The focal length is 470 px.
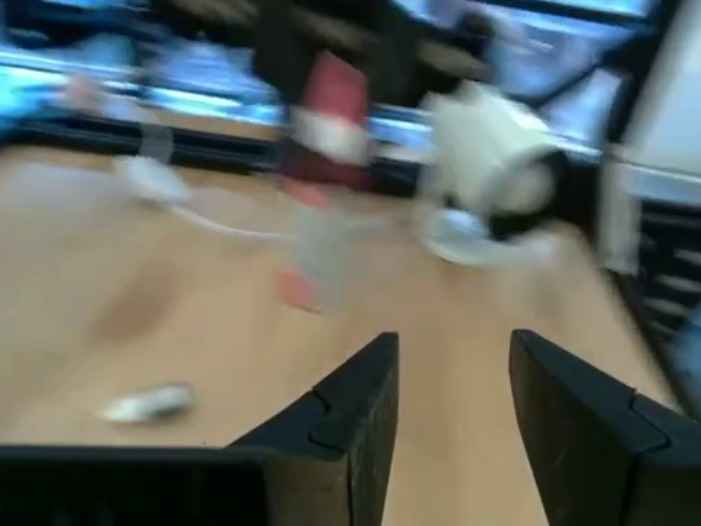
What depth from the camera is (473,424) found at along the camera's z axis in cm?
33.8

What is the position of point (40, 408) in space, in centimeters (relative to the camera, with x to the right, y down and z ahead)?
(-20.0, 9.5, 32.5)

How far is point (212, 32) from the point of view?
0.262 m

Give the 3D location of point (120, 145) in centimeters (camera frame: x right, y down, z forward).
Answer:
(-29.1, -15.0, 63.3)

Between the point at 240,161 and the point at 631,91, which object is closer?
the point at 631,91

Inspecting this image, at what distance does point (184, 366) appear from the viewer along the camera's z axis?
14.33 inches

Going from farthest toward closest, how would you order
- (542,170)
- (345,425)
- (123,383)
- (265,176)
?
1. (265,176)
2. (542,170)
3. (123,383)
4. (345,425)

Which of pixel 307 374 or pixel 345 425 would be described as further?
pixel 307 374

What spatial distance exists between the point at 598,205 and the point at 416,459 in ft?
1.424

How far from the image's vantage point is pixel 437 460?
312 millimetres

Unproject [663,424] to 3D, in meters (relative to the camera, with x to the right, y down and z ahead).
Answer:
(0.042, 0.022, 0.059)

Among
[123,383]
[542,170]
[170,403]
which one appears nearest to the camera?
[170,403]

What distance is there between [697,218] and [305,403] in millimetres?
751

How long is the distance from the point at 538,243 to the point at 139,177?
18.15 inches

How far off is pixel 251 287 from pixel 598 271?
1.279ft

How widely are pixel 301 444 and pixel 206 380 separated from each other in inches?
12.49

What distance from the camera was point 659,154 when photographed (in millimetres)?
746

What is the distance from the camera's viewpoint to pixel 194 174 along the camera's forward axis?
0.618 m

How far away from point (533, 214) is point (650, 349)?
17.1 centimetres

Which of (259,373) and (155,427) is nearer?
(155,427)

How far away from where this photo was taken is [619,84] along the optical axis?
0.522 m

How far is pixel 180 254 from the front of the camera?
0.476 m

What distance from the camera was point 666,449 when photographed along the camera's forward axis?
0.053 meters
